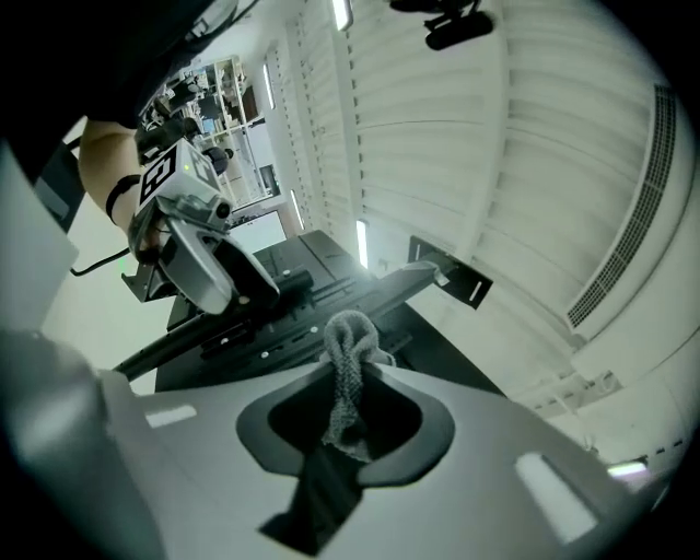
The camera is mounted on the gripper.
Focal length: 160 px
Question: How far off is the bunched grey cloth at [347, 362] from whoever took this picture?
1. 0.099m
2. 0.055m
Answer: 1. 0.099m

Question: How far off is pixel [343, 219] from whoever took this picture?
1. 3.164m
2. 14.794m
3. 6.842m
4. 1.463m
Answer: 1. 3.164m

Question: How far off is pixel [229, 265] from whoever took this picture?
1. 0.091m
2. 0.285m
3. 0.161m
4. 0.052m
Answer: 3. 0.161m

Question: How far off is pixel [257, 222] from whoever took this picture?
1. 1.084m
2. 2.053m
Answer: 2. 2.053m

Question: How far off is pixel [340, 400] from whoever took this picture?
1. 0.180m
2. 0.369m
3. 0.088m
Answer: 3. 0.088m

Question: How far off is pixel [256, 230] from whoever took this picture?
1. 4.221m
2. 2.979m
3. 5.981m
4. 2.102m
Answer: 4. 2.102m

